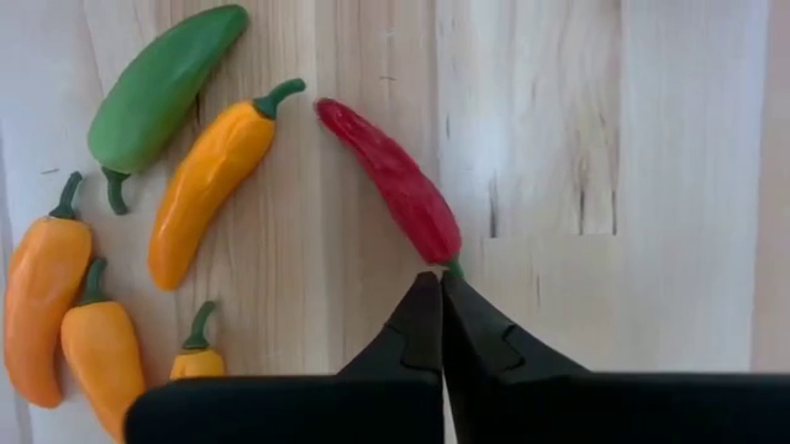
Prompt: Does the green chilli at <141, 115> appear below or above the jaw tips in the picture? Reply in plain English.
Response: The green chilli at <141, 115> appears above the jaw tips in the picture.

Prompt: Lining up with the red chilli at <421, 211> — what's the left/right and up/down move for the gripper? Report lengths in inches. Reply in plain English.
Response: Go 0.2 inches left and 0.9 inches up.

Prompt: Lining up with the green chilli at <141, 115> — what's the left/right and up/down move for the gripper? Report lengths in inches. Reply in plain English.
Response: Go 3.0 inches left and 1.8 inches up.

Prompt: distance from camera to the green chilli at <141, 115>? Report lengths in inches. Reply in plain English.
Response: It's 3.9 inches away.

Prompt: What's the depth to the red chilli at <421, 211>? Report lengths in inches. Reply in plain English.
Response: The red chilli at <421, 211> sits about 4.1 inches away.

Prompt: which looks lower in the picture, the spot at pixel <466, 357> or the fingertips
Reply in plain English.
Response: In the picture, the spot at pixel <466, 357> appears lower than the fingertips.

